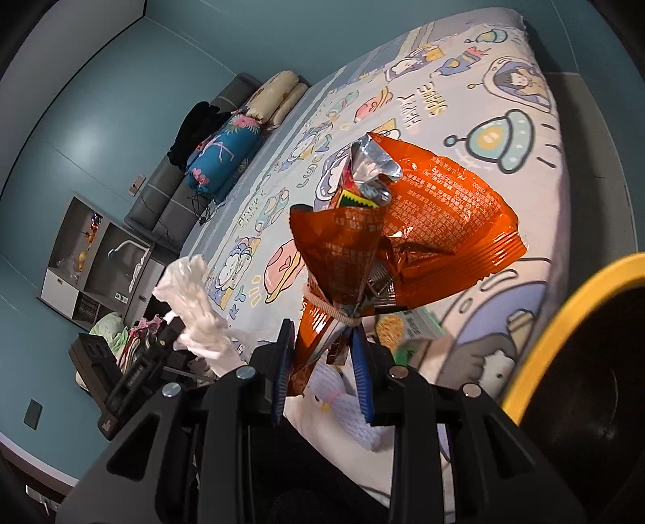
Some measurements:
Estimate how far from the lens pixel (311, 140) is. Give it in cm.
89.4
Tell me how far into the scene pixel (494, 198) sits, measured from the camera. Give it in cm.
7.8
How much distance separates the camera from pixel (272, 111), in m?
1.608
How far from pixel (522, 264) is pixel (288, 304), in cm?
39.7
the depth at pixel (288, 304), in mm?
472
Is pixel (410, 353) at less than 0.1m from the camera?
nope
